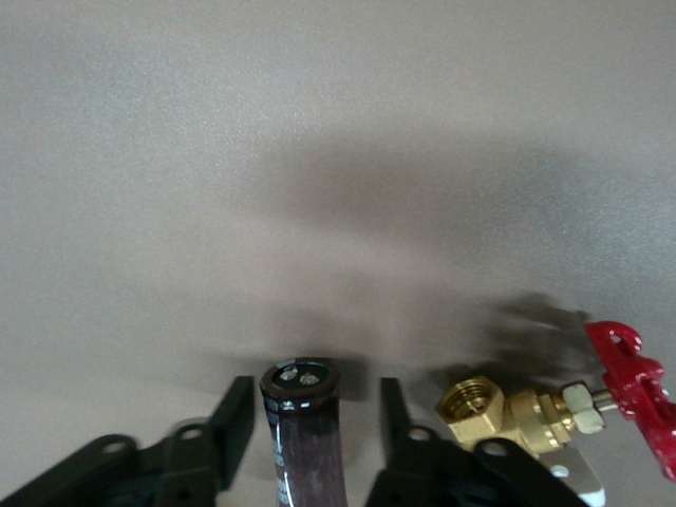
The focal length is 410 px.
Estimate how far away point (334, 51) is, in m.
0.14
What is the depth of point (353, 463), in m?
0.18
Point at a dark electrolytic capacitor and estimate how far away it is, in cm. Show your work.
Pixel: (299, 388)
Edges: (271, 435), (338, 431)
Size in the image = sqrt((338 - 271)^2 + (435 - 431)^2) = 67 px
Physical size: about 2.4 cm
Distance = focal length * physical size / size in the image = 410 * 2.4 / 67 = 14.7 cm
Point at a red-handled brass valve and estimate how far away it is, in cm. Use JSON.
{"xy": [632, 377], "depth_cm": 11.9}
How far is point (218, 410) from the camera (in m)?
0.13
